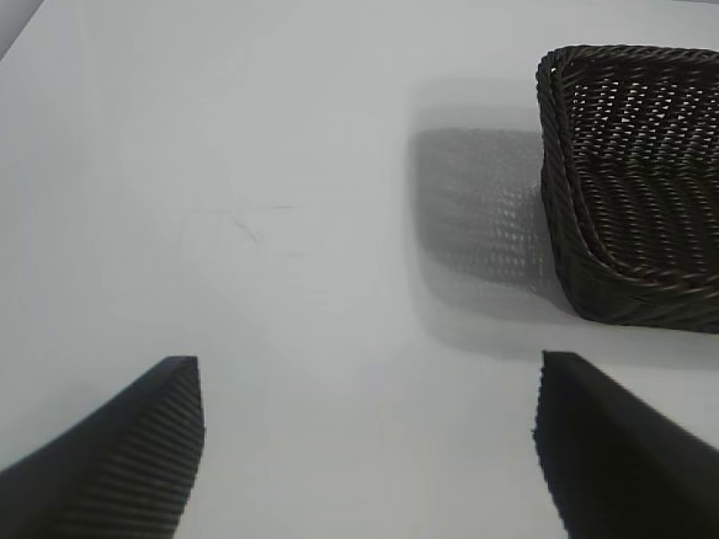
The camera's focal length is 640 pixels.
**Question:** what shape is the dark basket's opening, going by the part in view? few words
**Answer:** rectangular with rounded corners

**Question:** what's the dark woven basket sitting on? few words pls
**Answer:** a glossy white tabletop

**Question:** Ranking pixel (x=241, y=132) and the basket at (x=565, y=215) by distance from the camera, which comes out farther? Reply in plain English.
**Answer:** Pixel (x=241, y=132), by depth.

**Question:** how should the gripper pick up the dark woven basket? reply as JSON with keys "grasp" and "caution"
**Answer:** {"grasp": "pinch the braided rim with one finger inside and one outside, then lift straight up", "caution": "use moderate force so the weave isn't crushed, and keep it level"}

